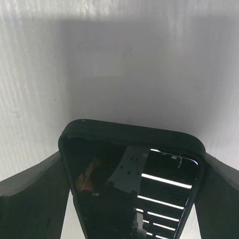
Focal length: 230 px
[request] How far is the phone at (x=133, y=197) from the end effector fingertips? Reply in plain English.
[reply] Measured at the fingertips, my distance to the phone at (x=133, y=197) is 29 millimetres.
